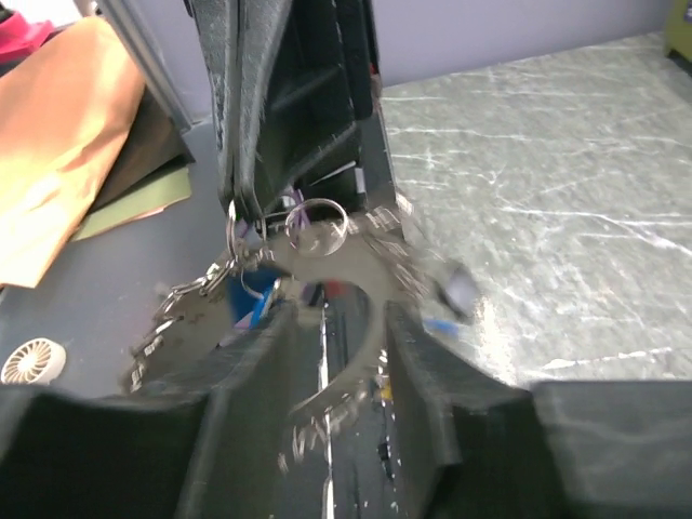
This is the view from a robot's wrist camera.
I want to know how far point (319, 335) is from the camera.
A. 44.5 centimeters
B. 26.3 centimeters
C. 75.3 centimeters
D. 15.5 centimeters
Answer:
A
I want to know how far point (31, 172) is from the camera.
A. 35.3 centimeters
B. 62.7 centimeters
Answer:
B
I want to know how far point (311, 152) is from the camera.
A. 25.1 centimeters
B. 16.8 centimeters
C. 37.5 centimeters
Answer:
B
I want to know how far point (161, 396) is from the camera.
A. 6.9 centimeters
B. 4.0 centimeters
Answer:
A
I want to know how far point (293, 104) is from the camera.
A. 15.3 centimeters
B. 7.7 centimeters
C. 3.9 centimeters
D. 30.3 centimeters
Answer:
A
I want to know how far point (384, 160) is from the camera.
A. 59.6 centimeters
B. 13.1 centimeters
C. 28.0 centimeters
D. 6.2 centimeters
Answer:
A
